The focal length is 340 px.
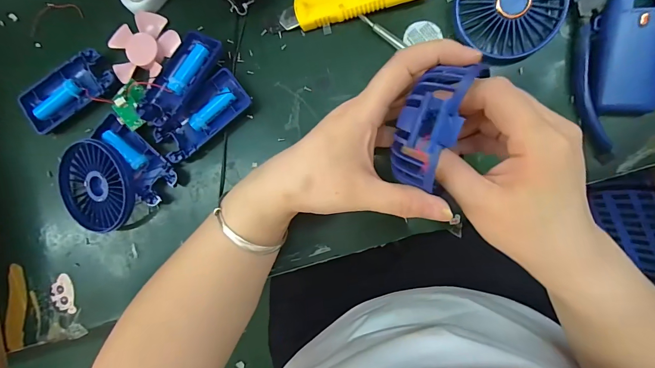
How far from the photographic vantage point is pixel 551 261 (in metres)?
0.20

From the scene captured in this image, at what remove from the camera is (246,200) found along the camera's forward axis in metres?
0.24

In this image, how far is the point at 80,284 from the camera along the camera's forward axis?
33.2 cm

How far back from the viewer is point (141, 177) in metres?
0.32

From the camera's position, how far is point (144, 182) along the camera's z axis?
0.32 meters

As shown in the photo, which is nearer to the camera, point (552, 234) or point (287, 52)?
point (552, 234)

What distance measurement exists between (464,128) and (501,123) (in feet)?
0.18

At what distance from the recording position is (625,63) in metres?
0.27

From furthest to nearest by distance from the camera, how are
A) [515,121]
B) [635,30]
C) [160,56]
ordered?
[160,56] > [635,30] > [515,121]

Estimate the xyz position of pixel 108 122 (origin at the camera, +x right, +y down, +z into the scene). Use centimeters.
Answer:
(-21.5, -6.1, 32.8)

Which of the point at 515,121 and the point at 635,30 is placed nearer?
the point at 515,121

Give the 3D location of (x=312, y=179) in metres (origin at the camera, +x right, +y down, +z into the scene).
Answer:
(-0.010, -0.003, 0.220)

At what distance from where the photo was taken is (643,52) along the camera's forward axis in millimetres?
269

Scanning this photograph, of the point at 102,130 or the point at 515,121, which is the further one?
the point at 102,130

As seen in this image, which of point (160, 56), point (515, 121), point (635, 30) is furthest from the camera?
point (160, 56)

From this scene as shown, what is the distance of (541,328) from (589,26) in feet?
0.92

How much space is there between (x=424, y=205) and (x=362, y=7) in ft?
0.62

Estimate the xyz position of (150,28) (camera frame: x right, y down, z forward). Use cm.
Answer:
(-16.6, -14.6, 31.4)

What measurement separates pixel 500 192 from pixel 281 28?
0.24 m

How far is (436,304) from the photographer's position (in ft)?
1.22

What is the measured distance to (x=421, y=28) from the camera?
30.6 cm

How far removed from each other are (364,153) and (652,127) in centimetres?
25.1

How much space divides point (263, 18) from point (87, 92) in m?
0.18
